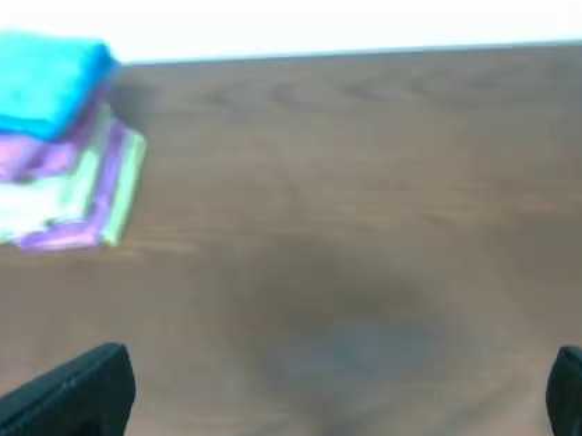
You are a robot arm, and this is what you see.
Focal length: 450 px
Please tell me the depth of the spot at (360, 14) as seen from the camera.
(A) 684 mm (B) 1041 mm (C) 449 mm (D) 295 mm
(A)

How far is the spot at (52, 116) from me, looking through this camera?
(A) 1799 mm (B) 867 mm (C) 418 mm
(C)

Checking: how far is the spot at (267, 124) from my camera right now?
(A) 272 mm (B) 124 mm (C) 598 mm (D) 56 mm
(C)

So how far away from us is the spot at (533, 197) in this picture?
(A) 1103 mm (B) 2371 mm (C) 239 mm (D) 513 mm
(D)

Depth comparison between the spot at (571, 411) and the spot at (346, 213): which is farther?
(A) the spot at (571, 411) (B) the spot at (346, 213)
(B)

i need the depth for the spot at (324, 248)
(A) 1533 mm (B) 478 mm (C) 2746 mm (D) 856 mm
(B)

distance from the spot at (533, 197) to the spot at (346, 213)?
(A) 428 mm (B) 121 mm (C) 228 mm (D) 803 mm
(C)

